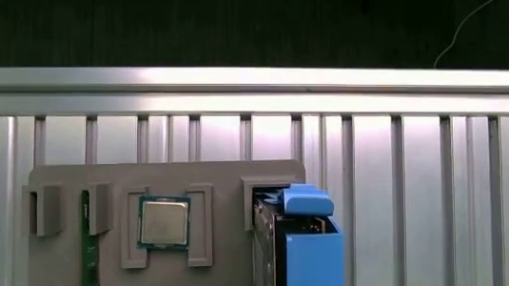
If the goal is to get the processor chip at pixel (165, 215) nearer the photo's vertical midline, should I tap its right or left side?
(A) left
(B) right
(A) left
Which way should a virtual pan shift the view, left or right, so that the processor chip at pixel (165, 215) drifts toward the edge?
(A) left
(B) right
(B) right
